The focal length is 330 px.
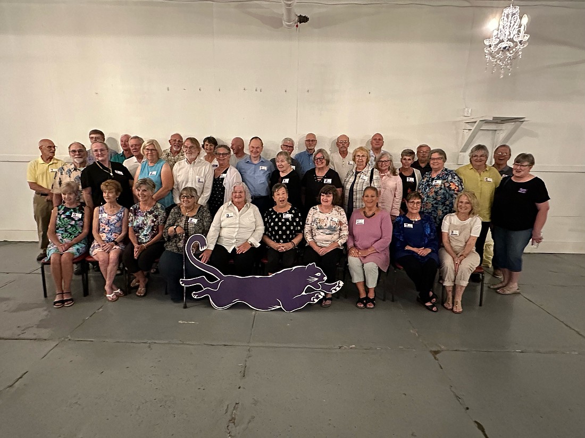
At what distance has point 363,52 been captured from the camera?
187 inches

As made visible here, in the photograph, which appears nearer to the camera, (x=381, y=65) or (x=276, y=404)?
(x=276, y=404)

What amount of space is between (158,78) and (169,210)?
2.45m

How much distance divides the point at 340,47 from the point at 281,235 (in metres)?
3.13

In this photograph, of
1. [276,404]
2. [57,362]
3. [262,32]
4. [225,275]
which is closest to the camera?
[276,404]

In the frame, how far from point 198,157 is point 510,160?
468 centimetres

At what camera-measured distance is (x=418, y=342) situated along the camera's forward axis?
255 centimetres

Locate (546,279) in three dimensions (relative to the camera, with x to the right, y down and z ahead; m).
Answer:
(3.12, 0.75, 4.01)

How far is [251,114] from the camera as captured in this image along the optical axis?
4906mm

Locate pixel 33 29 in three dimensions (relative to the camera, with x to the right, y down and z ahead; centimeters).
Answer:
(-375, -275, 473)

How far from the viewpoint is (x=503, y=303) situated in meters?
3.31

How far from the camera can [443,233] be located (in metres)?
3.21

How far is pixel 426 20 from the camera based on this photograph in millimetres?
4699

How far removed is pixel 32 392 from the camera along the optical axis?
1945 mm

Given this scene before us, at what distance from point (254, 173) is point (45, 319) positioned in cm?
247

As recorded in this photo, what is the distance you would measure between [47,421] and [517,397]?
2.68 m

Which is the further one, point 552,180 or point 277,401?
point 552,180

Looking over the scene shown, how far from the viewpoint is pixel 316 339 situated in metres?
2.55

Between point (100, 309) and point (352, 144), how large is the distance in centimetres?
388

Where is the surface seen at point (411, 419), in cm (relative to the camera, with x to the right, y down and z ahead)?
(65, 110, 179)

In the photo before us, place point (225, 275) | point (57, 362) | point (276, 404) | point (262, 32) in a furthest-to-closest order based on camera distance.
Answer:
1. point (262, 32)
2. point (225, 275)
3. point (57, 362)
4. point (276, 404)

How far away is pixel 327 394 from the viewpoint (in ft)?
6.43
